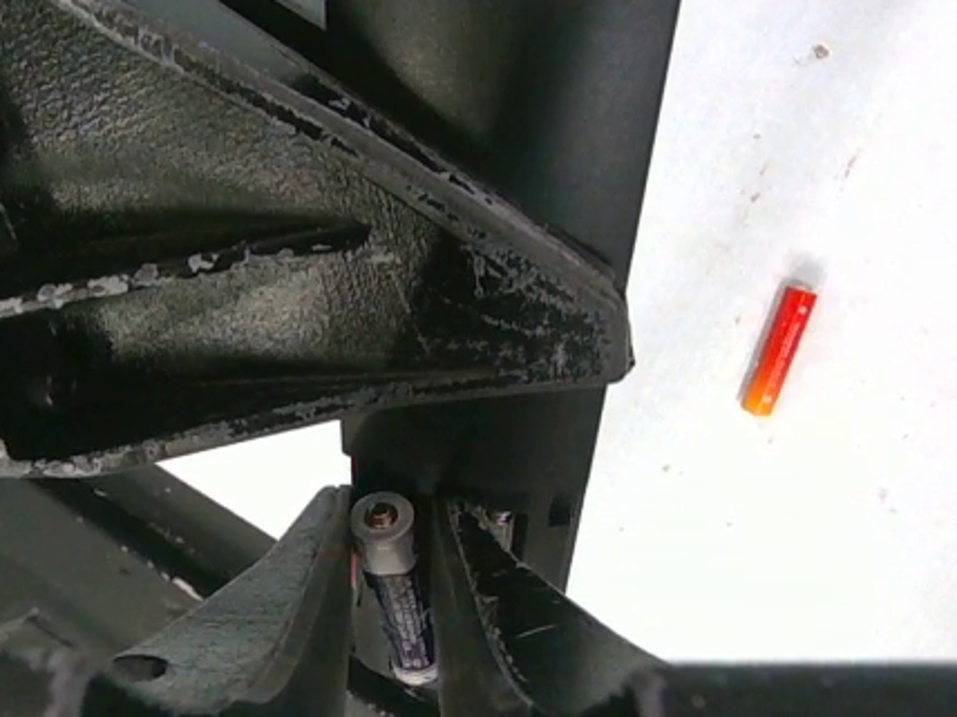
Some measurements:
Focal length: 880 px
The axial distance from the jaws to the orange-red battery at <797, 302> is 123 millimeters.
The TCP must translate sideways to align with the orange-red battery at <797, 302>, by 131 millimeters right.
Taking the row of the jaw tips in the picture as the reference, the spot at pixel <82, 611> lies below it.
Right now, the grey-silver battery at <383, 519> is 11 millimeters from the gripper tips.
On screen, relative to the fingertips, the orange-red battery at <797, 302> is higher.
